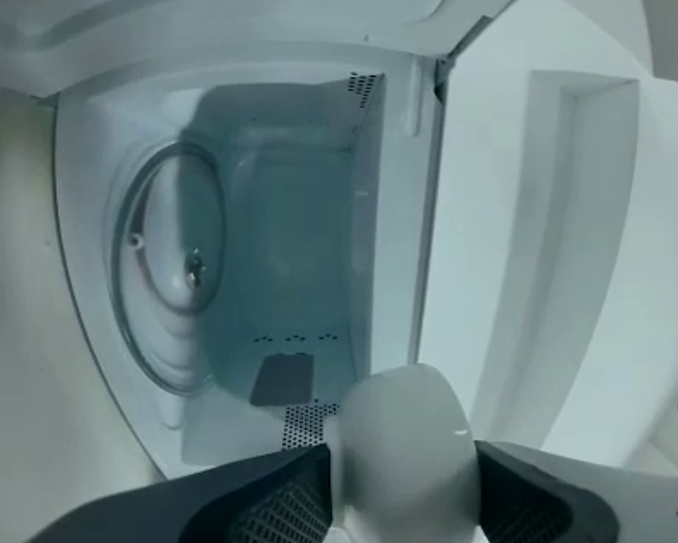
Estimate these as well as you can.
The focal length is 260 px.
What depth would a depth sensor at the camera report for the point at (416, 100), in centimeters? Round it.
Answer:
12 centimeters
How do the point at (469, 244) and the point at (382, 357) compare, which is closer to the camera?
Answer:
The point at (382, 357)
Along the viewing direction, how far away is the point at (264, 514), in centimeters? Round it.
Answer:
5 centimeters
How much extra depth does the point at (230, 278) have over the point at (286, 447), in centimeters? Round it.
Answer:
17 centimeters
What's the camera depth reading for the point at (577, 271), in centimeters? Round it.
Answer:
40 centimeters
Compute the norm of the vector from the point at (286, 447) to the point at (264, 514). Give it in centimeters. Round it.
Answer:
19 centimeters
